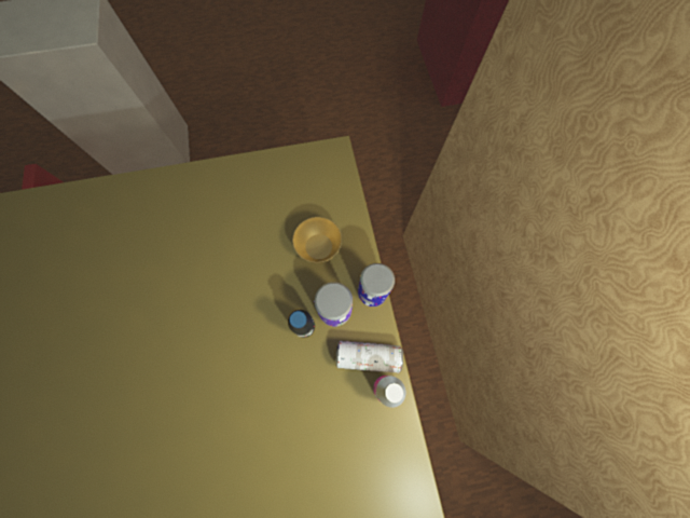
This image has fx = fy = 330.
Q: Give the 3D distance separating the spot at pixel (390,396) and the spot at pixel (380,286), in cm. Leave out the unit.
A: 19.5
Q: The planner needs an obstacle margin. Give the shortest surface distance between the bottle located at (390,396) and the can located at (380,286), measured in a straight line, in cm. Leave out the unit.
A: 14.6
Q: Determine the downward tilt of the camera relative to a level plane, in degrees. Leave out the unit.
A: 72
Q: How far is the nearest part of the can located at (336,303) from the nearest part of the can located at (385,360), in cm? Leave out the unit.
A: 3.4
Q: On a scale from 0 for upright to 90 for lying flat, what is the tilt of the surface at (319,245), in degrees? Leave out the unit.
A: 90
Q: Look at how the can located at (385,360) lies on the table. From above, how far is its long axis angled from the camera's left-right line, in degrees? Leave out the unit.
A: 4
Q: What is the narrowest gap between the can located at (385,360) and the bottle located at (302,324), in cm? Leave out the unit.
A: 5.9
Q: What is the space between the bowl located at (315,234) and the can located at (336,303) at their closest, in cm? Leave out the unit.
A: 6.3
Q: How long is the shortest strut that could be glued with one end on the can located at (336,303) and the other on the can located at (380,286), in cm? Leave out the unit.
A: 2.4
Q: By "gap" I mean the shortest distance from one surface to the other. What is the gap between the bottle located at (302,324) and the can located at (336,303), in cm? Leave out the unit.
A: 1.5
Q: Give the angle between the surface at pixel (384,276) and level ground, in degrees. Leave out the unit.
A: 0
